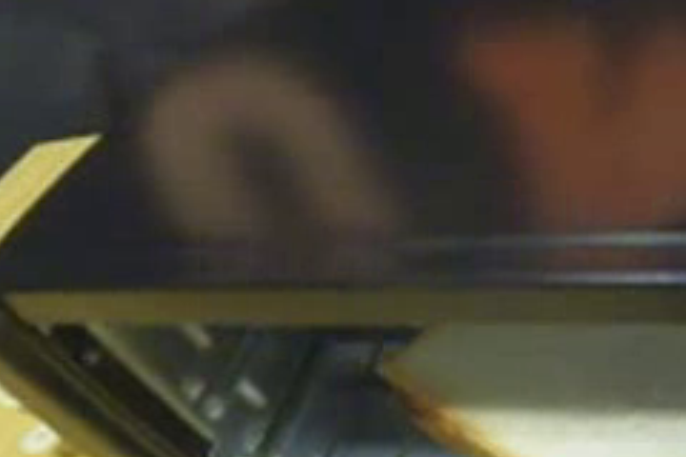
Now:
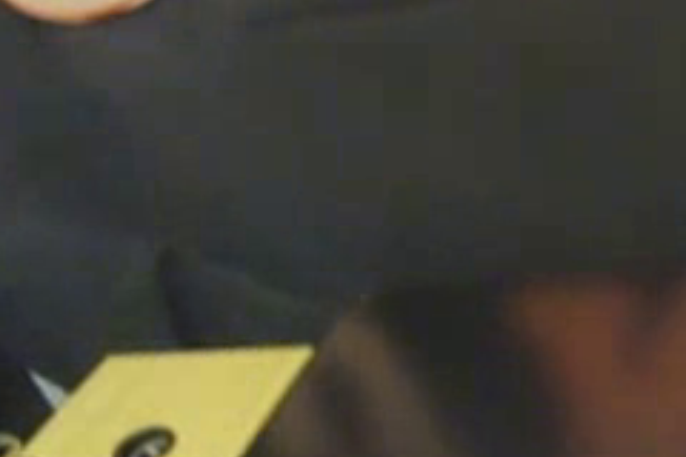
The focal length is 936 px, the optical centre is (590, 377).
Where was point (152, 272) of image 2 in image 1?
[92, 70]
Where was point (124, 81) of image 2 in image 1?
out of view
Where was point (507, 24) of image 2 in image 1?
out of view
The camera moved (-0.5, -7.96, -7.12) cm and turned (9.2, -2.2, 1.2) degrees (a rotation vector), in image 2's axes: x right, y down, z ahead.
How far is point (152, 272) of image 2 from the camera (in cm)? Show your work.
Match in image 1: (92, 70)
Lens distortion: too large to triangulate
Depth by eye ~ 93.3 cm
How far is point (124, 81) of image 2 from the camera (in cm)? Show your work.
Match in image 1: out of view, so can't triangulate
Depth by eye ~ 74.9 cm
